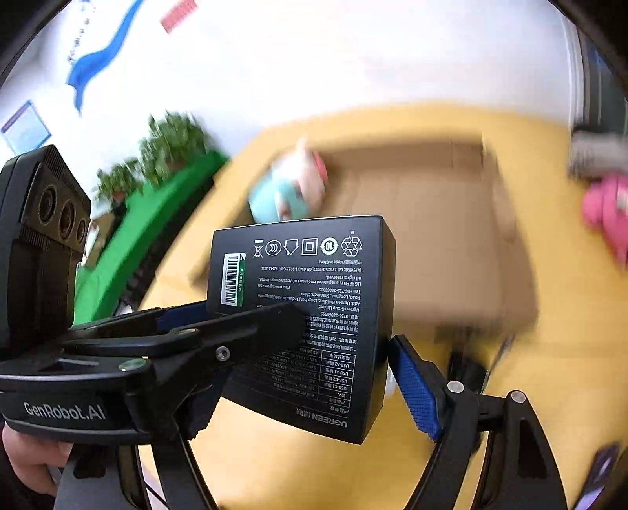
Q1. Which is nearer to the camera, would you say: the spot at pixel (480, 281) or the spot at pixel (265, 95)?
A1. spot at pixel (480, 281)

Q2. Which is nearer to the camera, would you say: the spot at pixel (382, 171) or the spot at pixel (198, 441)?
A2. spot at pixel (198, 441)

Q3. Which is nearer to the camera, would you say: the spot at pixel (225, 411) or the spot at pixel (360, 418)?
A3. spot at pixel (360, 418)

